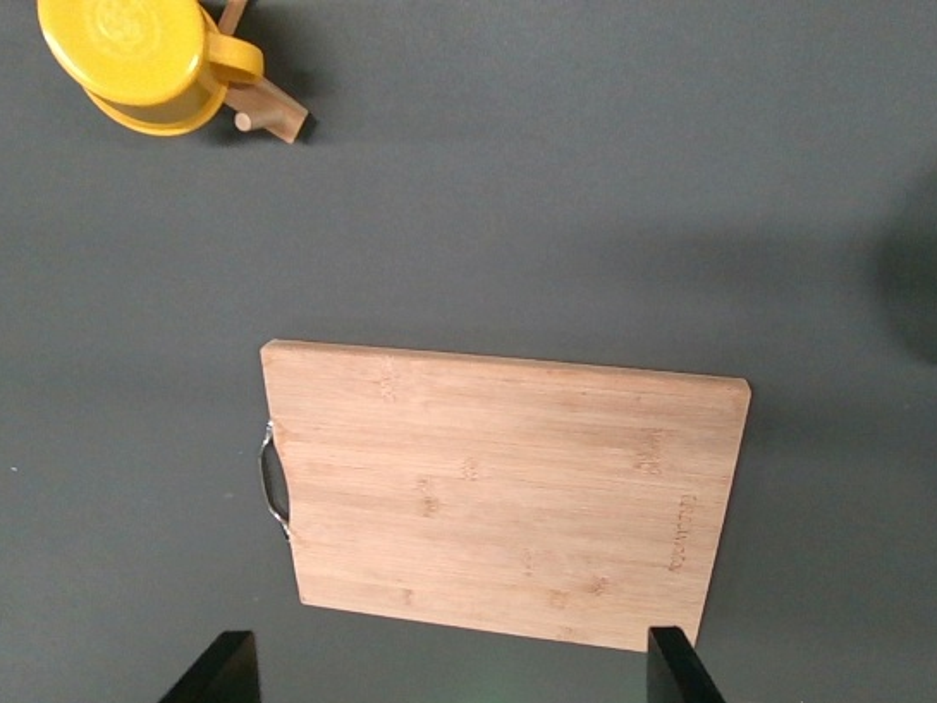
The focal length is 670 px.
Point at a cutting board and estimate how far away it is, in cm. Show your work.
Location: (538, 499)
Endpoints: (286, 477), (723, 518)
Apparent size = √((723 - 286)² + (518 - 477)²) = 439 px
Real size ≈ 32.3 cm
Depth = focal length × real size / apparent size = 670 × 32.3 / 439 = 49.3 cm
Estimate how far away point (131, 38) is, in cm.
29.6
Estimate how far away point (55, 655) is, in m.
0.68
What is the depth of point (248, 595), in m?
0.59
